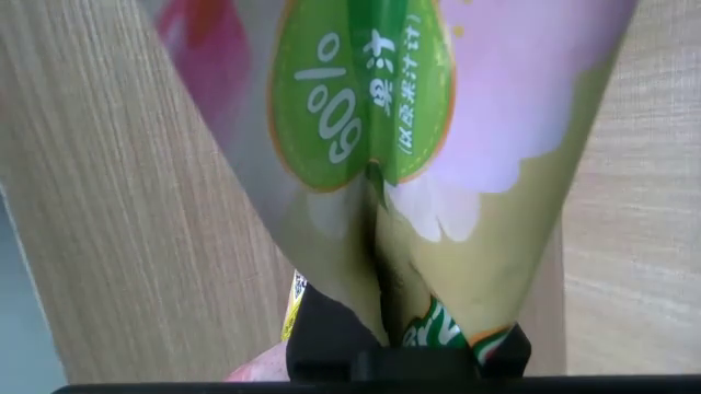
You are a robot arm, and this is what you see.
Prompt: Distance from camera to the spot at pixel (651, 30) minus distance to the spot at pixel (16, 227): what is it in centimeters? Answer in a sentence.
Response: The difference in camera distance, the spot at pixel (651, 30) minus the spot at pixel (16, 227), is 11.7 cm.

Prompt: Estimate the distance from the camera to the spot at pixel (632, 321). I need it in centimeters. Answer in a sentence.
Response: In this image, the depth of the spot at pixel (632, 321) is roughly 35.7 cm.

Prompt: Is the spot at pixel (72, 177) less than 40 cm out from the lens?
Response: yes

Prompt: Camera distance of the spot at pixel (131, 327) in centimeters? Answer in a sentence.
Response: The spot at pixel (131, 327) lies at roughly 21.1 cm from the camera.

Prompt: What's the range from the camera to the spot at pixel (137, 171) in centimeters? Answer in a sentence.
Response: The range from the camera to the spot at pixel (137, 171) is 20.6 cm.

